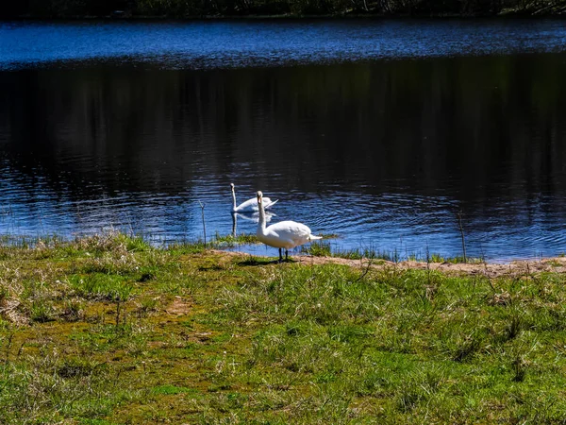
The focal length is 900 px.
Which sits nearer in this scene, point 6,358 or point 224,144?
point 6,358

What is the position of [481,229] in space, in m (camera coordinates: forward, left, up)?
(24.22, -5.35, -0.44)

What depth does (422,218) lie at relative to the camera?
1013 inches

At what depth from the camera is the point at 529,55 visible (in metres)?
70.9

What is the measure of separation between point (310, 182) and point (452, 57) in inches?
1737

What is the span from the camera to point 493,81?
2276 inches

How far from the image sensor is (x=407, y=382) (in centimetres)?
1012

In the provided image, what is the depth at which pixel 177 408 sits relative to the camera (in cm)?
968

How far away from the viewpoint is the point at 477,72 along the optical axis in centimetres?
6269

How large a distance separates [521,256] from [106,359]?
12352mm

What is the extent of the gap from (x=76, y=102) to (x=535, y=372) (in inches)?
2048

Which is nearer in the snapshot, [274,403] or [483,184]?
[274,403]

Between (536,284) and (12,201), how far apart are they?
2152 cm

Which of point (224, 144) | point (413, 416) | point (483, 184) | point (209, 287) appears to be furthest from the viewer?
point (224, 144)

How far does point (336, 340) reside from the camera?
11.8m

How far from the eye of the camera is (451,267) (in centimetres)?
1611

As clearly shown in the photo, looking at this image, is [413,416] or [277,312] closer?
[413,416]

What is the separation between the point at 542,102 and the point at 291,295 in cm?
3905

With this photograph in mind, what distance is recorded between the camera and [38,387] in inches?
392

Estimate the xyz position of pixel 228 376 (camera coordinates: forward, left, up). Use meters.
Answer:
(10.61, 0.64, -1.93)

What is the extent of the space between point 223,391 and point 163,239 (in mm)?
13857

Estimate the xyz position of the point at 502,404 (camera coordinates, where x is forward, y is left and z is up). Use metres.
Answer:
(9.62, -2.35, -2.06)

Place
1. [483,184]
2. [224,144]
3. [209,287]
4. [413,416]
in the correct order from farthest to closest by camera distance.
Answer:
[224,144], [483,184], [209,287], [413,416]
